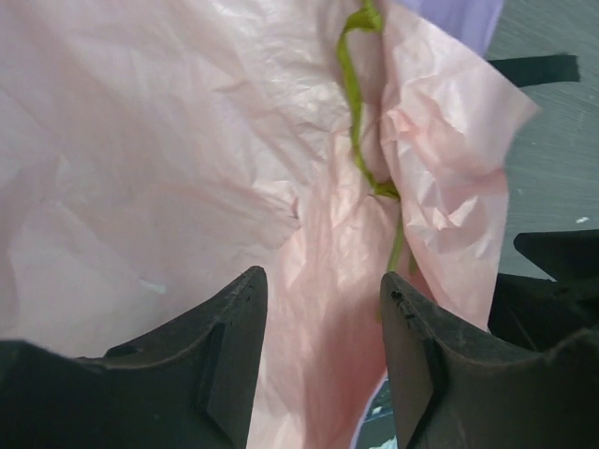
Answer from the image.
How far does the spot at pixel (x=446, y=99) sit from the spot at pixel (x=400, y=358)? [cm]
Answer: Roughly 16.2 cm
Is the spot at pixel (x=400, y=358) more distant from the camera than 6 cm? Answer yes or no.
Answer: Yes
What distance separates the spot at pixel (x=331, y=138) from the camera? [cm]
Answer: Roughly 27.1 cm
How far is the spot at pixel (x=173, y=108) from where the picture was taken? [cm]
Answer: Roughly 21.9 cm
What distance separates the spot at pixel (x=210, y=271) from the camera? [cm]
Answer: Roughly 26.2 cm
So how far is the spot at pixel (x=308, y=170) from the spot at pixel (x=173, y=108)? [cm]
Answer: Roughly 9.3 cm
Determine whether the spot at pixel (x=216, y=337) is positioned at a distance of less than 4 cm from the camera. Answer yes or no.
Answer: No
